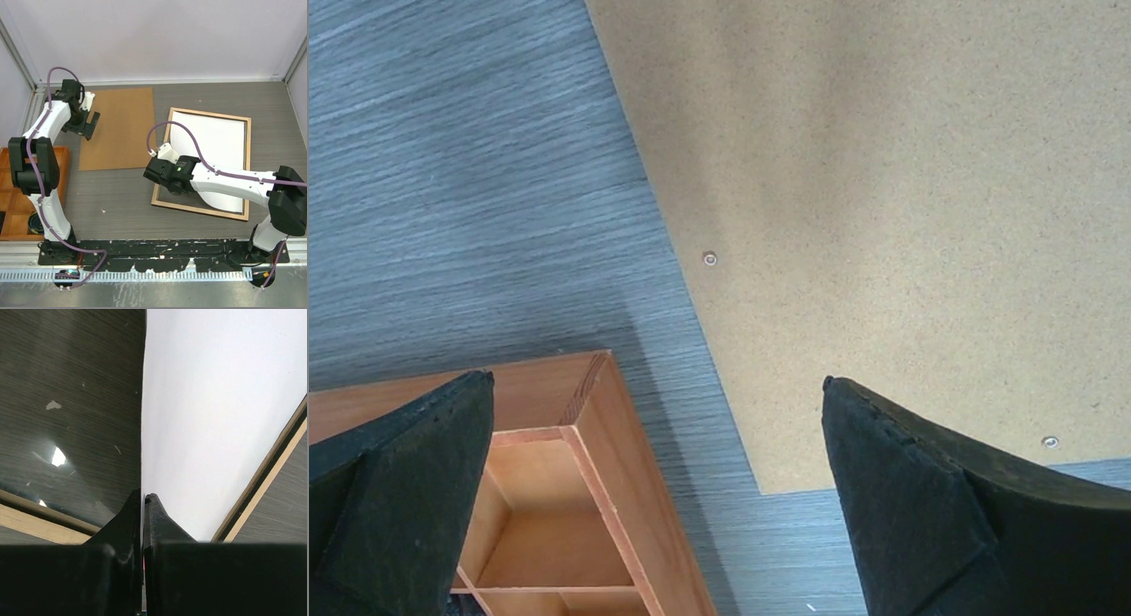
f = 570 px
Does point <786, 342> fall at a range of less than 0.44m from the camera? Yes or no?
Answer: Yes
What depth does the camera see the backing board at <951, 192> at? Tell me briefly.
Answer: 0.190m.
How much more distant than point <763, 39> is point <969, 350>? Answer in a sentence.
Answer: Point <969, 350> is 0.046m farther back.
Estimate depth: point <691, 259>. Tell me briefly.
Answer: About 0.210m from the camera.
